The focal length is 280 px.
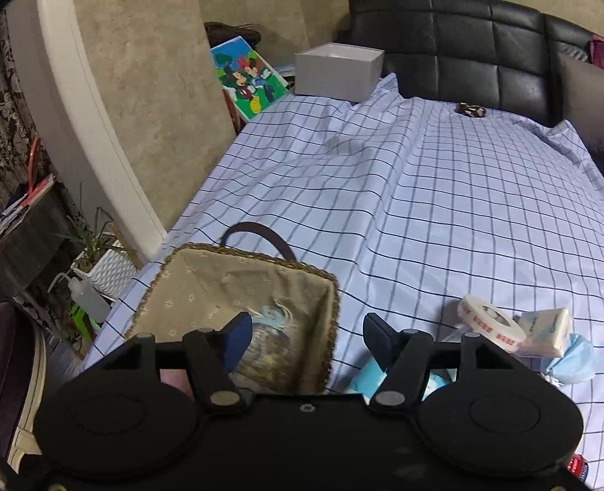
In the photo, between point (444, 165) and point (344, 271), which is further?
point (444, 165)

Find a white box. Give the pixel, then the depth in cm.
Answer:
[336, 72], 58.2 cm

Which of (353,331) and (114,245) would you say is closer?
(353,331)

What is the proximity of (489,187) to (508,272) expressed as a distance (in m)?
0.186

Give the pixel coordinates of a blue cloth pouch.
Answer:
(570,359)

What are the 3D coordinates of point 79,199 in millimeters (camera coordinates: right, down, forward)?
(-557, -118, 506)

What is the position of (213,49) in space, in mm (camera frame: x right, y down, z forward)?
(-266, -553, 604)

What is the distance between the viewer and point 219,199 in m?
0.465

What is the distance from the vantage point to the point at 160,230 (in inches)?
20.43

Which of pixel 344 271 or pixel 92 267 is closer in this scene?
pixel 344 271

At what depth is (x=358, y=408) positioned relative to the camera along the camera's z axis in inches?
2.13

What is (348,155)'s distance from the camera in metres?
0.499

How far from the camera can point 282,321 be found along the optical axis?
297mm

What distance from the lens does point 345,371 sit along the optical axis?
291 mm

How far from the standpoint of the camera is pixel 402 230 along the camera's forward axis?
0.389m

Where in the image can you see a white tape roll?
(487, 321)

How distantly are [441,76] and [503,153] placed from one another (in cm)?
55.8

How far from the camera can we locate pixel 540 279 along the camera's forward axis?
0.288m

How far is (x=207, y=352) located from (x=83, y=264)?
0.635 metres

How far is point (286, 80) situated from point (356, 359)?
925 mm
